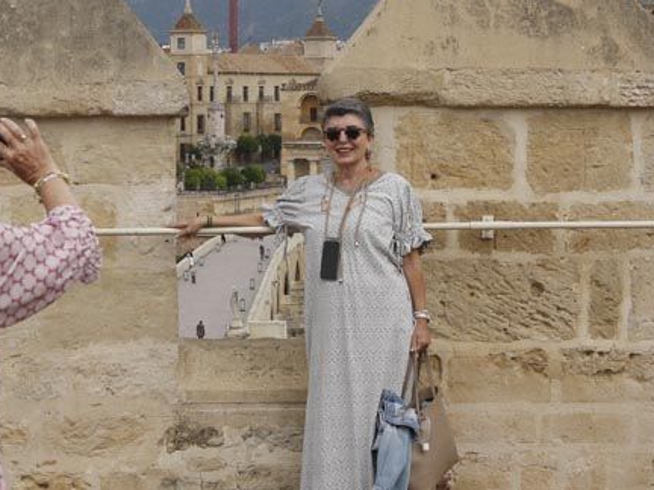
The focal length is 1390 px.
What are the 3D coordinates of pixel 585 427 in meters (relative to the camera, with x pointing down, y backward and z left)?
(0.57, -4.43, -0.81)

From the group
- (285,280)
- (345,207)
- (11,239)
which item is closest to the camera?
(11,239)

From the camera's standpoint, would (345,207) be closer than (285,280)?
Yes

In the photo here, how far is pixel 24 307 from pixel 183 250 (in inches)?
107

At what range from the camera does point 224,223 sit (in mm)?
3892

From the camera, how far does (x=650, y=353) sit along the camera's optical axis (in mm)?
4430

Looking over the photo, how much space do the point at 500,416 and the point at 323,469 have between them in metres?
0.68

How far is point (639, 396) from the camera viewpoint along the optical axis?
14.6 ft

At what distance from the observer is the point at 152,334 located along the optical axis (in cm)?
428

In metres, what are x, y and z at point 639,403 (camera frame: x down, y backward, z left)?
(0.50, -4.44, -0.98)

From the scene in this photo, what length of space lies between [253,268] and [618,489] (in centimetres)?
5239

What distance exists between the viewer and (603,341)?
443cm

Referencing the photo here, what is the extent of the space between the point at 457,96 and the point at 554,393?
3.24ft

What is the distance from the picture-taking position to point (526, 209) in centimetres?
436

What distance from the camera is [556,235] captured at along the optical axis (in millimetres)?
4375

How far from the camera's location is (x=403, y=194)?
400 centimetres

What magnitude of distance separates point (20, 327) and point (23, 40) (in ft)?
2.85

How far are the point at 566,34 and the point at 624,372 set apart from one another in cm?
108

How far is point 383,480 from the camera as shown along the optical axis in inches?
155

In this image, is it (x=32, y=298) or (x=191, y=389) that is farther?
(x=191, y=389)

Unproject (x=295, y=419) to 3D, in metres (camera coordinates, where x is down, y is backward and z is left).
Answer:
(0.54, -4.34, 0.10)

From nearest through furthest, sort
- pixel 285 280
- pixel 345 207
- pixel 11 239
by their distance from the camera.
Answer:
1. pixel 11 239
2. pixel 345 207
3. pixel 285 280

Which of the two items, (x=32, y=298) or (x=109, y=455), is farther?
(x=109, y=455)
